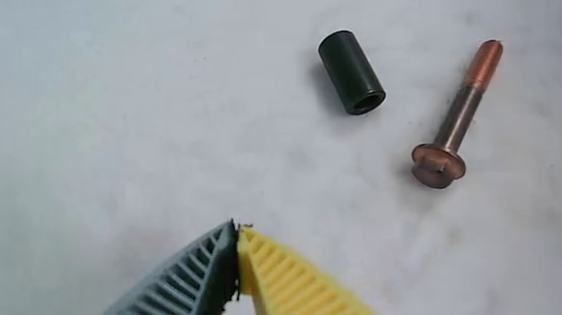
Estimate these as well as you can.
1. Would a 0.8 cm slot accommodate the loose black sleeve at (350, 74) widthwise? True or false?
false
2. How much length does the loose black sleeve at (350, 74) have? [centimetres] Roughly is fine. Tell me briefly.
Somewhere around 4 cm.
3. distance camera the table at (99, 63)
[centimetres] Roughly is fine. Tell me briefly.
Roughly 23 cm from the viewpoint.
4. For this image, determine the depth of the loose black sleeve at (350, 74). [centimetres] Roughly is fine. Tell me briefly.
Roughly 19 cm from the viewpoint.
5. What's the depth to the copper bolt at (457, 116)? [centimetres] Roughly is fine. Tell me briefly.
It's about 18 cm away.
